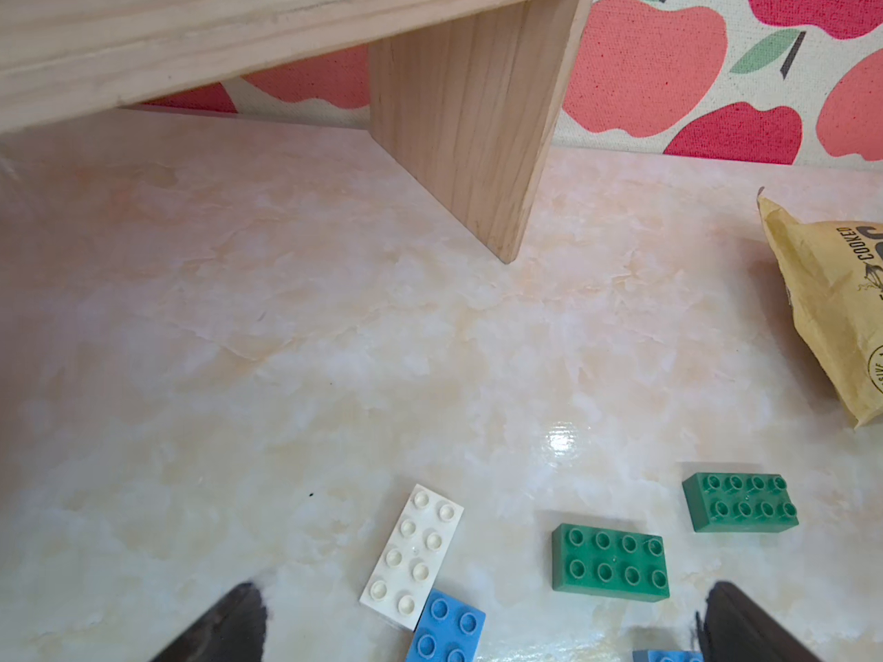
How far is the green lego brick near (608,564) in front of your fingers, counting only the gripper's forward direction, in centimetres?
About 11.9 centimetres.
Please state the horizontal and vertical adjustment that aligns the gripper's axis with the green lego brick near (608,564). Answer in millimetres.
69 millimetres right; 136 millimetres down.
